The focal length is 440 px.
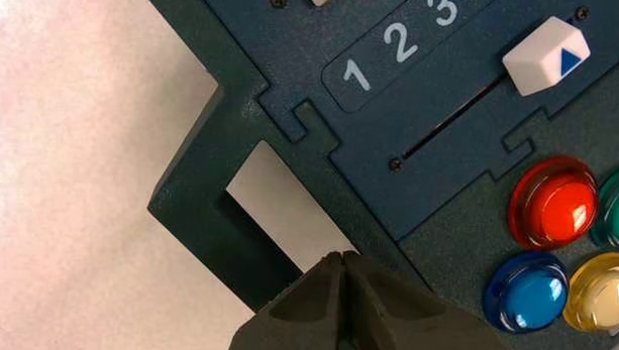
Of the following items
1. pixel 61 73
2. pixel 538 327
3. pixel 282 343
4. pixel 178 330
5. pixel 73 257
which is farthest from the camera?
pixel 178 330

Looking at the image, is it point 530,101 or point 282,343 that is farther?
point 530,101

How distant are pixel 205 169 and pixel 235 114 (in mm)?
17

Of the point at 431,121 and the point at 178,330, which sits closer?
the point at 431,121

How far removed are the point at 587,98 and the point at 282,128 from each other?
9.9 centimetres

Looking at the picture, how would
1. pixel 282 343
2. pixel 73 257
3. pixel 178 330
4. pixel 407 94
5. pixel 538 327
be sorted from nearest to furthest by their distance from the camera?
pixel 282 343, pixel 407 94, pixel 538 327, pixel 73 257, pixel 178 330

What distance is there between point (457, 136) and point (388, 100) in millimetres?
26

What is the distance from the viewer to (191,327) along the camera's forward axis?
23.0 cm

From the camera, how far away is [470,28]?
4.94 inches

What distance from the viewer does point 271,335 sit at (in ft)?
0.27

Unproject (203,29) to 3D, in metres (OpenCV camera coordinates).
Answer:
(-0.027, -0.037, 0.112)

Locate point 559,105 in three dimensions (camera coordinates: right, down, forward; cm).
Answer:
(8.0, -2.2, 13.9)

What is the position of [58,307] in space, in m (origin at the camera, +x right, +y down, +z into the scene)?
(-0.123, 0.065, 0.212)

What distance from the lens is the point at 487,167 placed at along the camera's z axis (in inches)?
5.48

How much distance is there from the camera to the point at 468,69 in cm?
12.9

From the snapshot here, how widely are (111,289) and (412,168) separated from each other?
16.5 centimetres

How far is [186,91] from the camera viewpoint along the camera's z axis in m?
0.20

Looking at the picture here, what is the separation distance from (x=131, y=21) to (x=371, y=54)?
0.12m

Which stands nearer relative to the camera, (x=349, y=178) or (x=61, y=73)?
(x=349, y=178)

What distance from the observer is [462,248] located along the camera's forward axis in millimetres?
146

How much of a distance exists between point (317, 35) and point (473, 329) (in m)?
0.08

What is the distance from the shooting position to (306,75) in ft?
0.39

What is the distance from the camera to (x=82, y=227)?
0.20 meters
